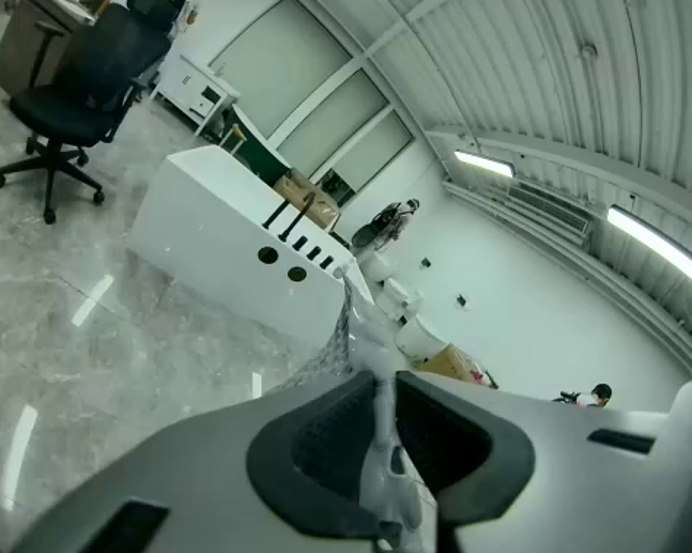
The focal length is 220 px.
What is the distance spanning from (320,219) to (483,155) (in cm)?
234.5

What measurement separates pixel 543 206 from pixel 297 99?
402.6cm

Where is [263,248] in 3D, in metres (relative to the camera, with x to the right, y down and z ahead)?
(-0.439, -0.144, 1.156)

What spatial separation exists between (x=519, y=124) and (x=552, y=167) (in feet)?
2.033

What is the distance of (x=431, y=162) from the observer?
395.5 centimetres

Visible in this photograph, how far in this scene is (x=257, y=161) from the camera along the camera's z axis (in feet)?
9.319

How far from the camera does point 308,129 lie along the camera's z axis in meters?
3.393

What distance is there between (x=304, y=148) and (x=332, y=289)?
10.667 ft

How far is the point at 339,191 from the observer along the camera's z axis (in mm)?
4147

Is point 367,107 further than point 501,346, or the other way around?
point 367,107

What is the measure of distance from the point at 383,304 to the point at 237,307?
2.490 m

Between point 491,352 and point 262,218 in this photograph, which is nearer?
point 262,218

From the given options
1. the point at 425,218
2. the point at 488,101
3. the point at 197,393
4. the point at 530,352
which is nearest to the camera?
the point at 197,393

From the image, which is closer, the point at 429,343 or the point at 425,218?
the point at 429,343

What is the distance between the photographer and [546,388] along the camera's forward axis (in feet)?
5.877

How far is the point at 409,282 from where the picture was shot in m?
4.096

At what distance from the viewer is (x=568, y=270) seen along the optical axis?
6.759ft

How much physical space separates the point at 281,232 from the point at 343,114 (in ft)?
10.901

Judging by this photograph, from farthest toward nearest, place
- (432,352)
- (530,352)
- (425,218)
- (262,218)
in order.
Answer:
(425,218) → (432,352) → (530,352) → (262,218)

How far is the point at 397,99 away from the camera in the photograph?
3204 millimetres

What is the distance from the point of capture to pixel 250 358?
119.8 centimetres

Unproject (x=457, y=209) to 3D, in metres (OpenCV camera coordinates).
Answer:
(2.287, -1.405, 4.069)

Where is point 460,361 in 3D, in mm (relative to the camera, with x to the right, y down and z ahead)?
(1182, 915, 2052)
